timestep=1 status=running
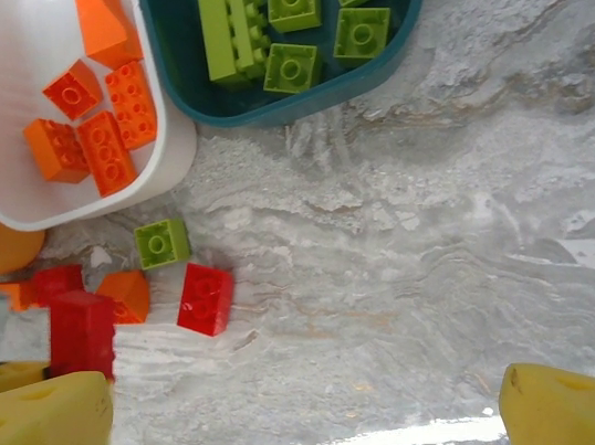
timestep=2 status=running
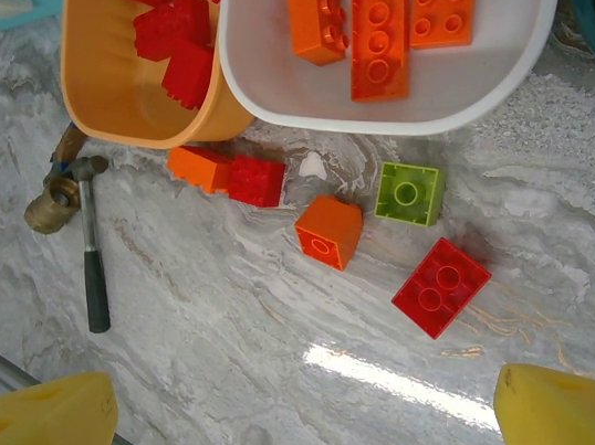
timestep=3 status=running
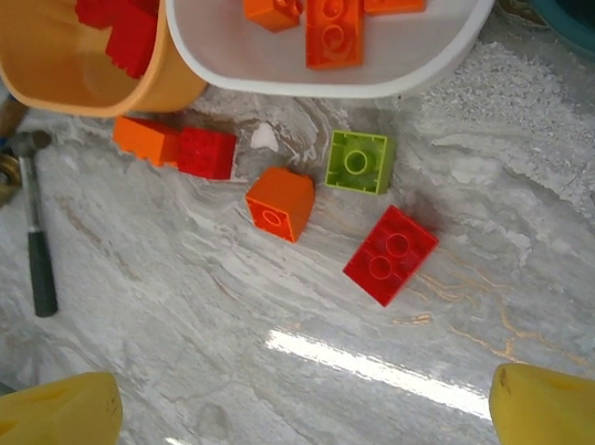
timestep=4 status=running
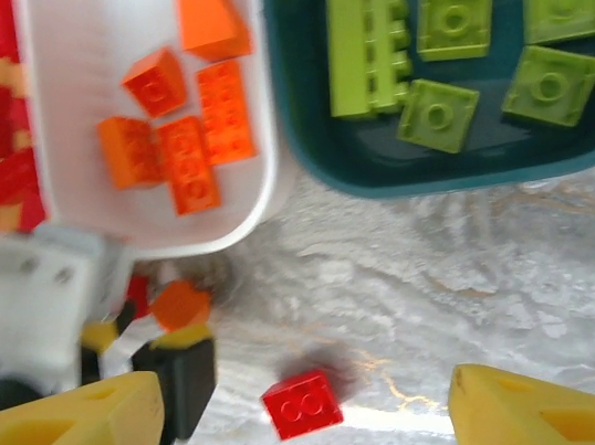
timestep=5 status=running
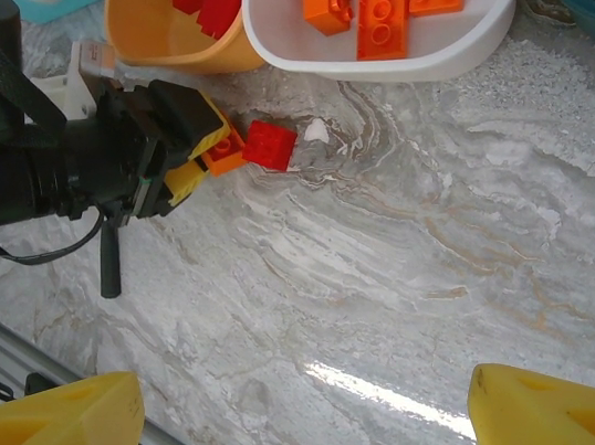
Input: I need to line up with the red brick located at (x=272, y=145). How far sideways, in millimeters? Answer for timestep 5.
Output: left by 21
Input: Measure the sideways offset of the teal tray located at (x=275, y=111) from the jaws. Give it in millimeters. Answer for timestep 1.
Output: left by 14
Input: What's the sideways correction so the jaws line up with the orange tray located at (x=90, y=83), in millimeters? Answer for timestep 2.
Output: left by 165
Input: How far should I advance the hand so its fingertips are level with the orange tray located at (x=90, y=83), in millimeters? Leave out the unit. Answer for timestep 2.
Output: 285
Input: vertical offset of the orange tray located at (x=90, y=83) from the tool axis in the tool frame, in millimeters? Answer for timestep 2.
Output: up by 30
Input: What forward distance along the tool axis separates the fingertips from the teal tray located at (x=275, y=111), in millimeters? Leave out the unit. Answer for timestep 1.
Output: 183
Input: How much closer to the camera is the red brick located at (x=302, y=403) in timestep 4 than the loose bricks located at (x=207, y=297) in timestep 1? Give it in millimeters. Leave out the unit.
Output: 41
